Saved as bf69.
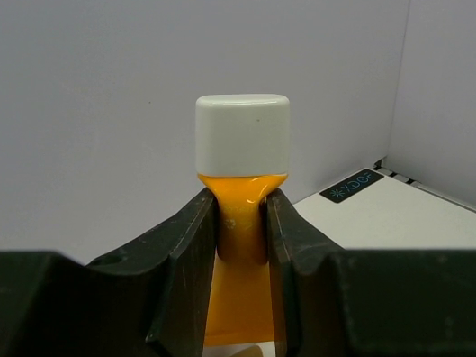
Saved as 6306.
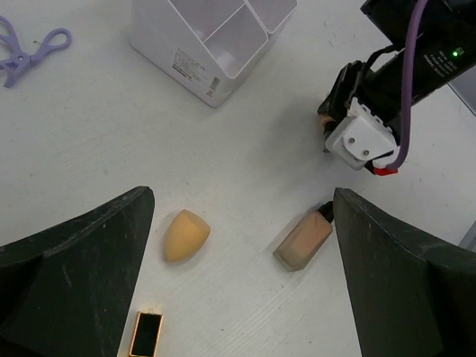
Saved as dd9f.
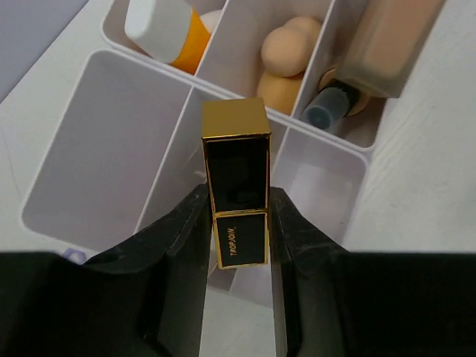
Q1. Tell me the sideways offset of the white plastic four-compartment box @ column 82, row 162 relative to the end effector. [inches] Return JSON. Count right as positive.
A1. {"right_in": -3.4}

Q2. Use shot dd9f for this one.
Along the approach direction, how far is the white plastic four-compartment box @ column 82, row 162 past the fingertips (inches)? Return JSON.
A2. {"estimate_in": 1.3}

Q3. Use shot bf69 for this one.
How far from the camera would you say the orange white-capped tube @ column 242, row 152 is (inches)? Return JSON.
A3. {"estimate_in": 5.2}

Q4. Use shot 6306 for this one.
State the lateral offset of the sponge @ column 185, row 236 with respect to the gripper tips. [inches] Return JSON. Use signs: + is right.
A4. {"right_in": -2.5}

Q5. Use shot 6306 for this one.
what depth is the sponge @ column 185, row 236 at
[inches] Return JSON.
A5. {"estimate_in": 13.9}

